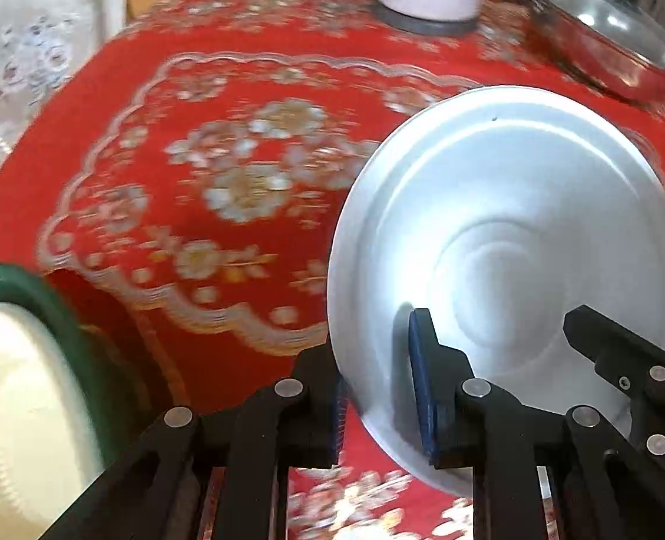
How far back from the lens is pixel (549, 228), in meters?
0.128 meters

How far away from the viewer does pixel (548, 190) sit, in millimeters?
121 millimeters

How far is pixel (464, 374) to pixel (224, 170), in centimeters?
22.6 centimeters

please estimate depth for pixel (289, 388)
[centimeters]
8.4 centimeters

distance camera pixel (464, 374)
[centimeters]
8.7 centimeters

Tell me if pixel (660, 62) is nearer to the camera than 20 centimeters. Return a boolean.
False

